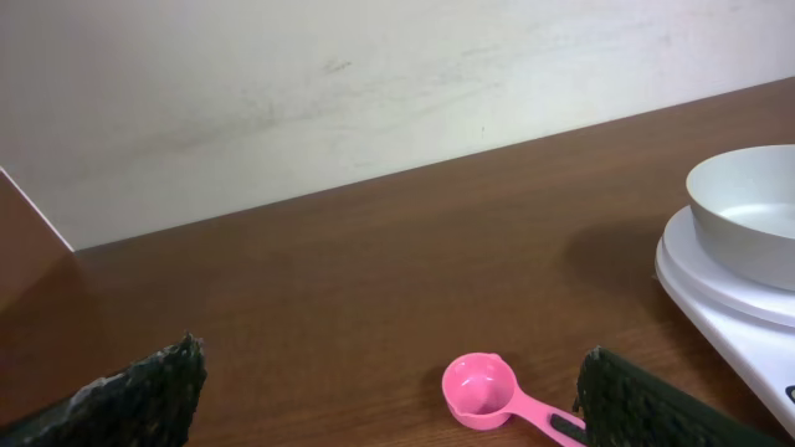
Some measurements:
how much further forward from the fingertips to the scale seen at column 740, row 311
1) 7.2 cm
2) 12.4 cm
2
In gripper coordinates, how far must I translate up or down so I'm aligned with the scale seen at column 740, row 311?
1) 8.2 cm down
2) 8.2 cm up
1
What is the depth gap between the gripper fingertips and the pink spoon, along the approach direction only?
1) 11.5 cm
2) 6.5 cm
1
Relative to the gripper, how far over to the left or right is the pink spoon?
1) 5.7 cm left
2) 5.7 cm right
2
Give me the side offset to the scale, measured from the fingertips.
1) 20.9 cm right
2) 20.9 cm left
1
